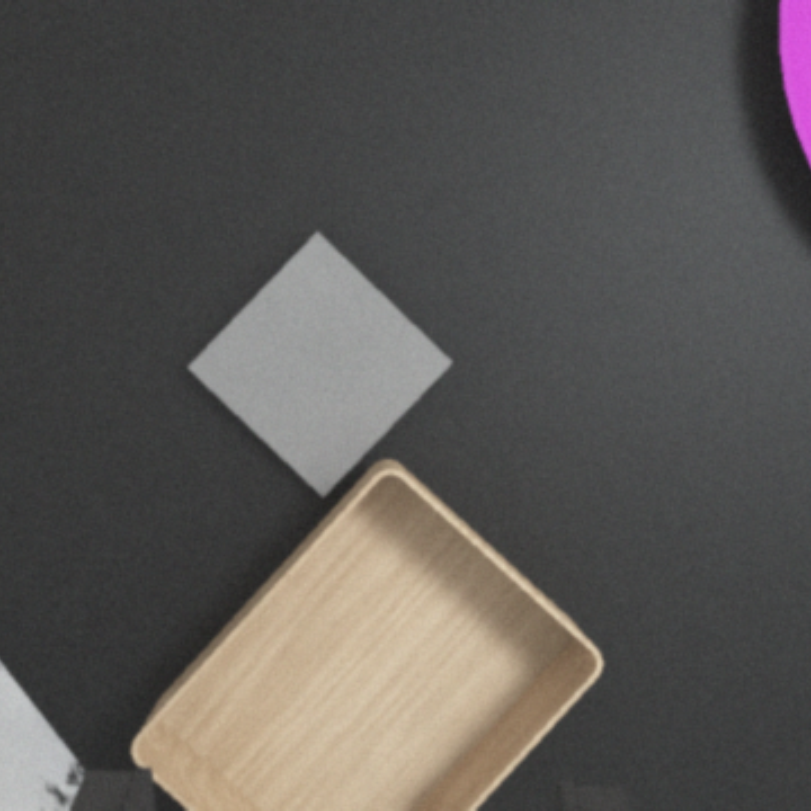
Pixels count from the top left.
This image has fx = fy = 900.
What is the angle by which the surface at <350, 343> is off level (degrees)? 0
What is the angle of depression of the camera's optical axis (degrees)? 86
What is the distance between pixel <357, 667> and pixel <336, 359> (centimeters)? 11.7
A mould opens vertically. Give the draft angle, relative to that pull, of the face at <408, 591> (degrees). 90
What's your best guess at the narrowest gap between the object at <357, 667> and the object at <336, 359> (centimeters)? 0.6
